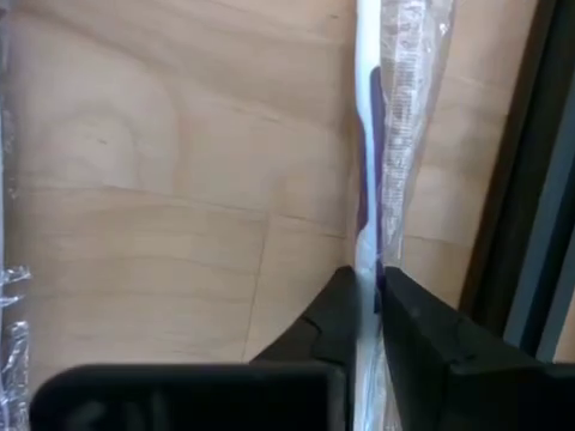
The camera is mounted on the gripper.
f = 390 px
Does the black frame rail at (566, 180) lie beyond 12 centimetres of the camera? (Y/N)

N

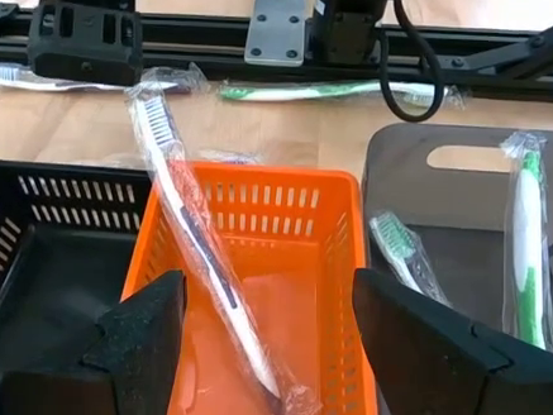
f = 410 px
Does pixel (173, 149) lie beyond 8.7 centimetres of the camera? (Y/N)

Y

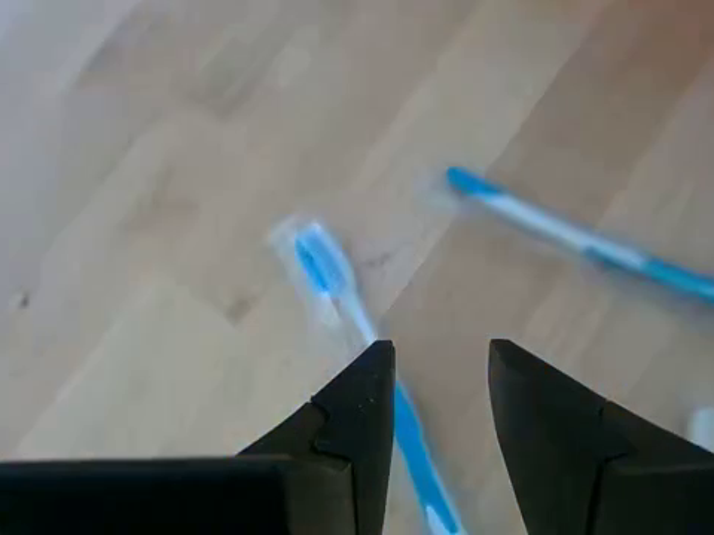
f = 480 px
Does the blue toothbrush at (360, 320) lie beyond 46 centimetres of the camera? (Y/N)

N

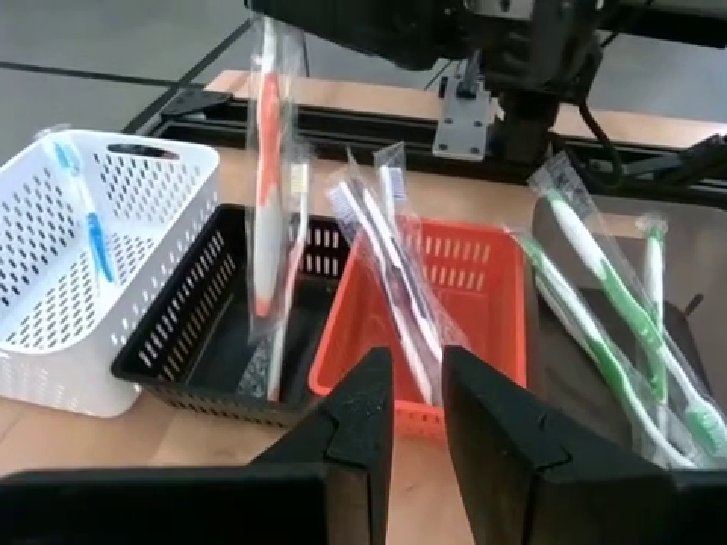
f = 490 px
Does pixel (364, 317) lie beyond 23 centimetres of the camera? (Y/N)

Y

